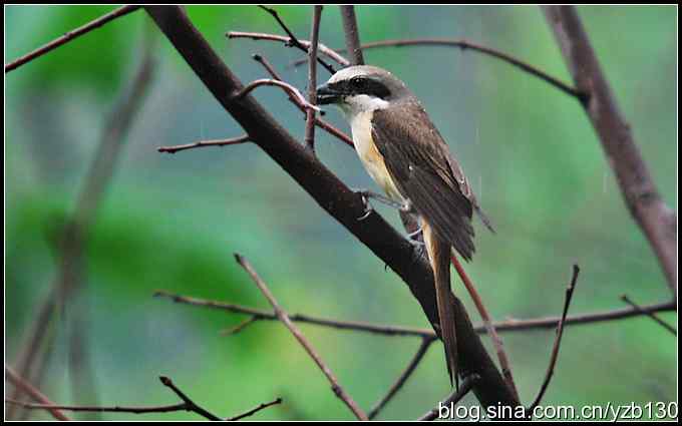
I need to know which is larger in reality, the thin twig located at (x=422, y=331) or the bird perched on branch located at (x=410, y=173).
The thin twig.

how wide the bird perched on branch located at (x=410, y=173) is?
5.6 cm.

What's the as-the-crow-flies distance from the bird perched on branch located at (x=410, y=173) to the thin twig located at (x=422, y=331)?
9.3 cm.

What's the range from the camera to the diagonal branch located at (x=330, y=195)?
62.9 cm.

